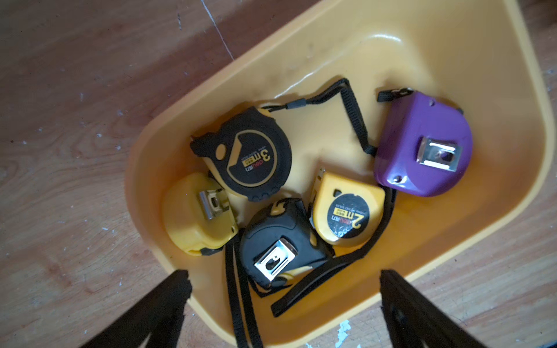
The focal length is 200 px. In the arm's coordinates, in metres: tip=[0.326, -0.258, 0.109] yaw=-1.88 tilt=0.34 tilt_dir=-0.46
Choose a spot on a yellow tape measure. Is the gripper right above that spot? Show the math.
Yellow tape measure: at (346, 210)
Where the gripper would land: (276, 228)
Gap right in the picture ≈ 0.058 m
Gap up in the picture ≈ 0.010 m
Picture right, in the arm's axes = (cos(yaw), sin(yaw)) = (cos(-1.88), sin(-1.88)) = (-0.304, -0.953)
Picture up, in the arm's axes = (-sin(yaw), cos(yaw)) = (0.953, -0.304)
Move = gap right · picture right + gap up · picture up = 0.058 · (-0.304, -0.953) + 0.010 · (0.953, -0.304) = (-0.008, -0.058) m
New position = tip + move = (0.326, -0.258) + (-0.008, -0.058) = (0.318, -0.316) m
Length of the move = √((-0.008)² + (-0.058)²) = 0.059 m
Lined up (within 0.02 m)? 0.059 ≥ 0.02, so no
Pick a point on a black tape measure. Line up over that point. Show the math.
Black tape measure: at (247, 156)
Where the gripper would land: (276, 228)
Gap right in the picture ≈ -0.021 m
Gap up in the picture ≈ 0.053 m
Picture right, in the arm's axes = (cos(yaw), sin(yaw)) = (cos(-1.88), sin(-1.88)) = (-0.304, -0.953)
Picture up, in the arm's axes = (-sin(yaw), cos(yaw)) = (0.953, -0.304)
Move = gap right · picture right + gap up · picture up = -0.021 · (-0.304, -0.953) + 0.053 · (0.953, -0.304) = (0.057, 0.004) m
New position = tip + move = (0.326, -0.258) + (0.057, 0.004) = (0.383, -0.254) m
Length of the move = √(0.057² + 0.004²) = 0.057 m
Lined up already (within 0.02 m)? 0.057 ≥ 0.02, so no
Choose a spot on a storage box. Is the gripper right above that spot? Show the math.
Storage box: at (437, 54)
Where the gripper would land: (276, 228)
Gap right in the picture ≈ 0.127 m
Gap up in the picture ≈ 0.126 m
Picture right, in the arm's axes = (cos(yaw), sin(yaw)) = (cos(-1.88), sin(-1.88)) = (-0.304, -0.953)
Picture up, in the arm's axes = (-sin(yaw), cos(yaw)) = (0.953, -0.304)
Move = gap right · picture right + gap up · picture up = 0.127 · (-0.304, -0.953) + 0.126 · (0.953, -0.304) = (0.081, -0.159) m
New position = tip + move = (0.326, -0.258) + (0.081, -0.159) = (0.407, -0.417) m
Length of the move = √(0.081² + (-0.159)²) = 0.178 m
Lined up (within 0.02 m)? 0.178 ≥ 0.02, so no
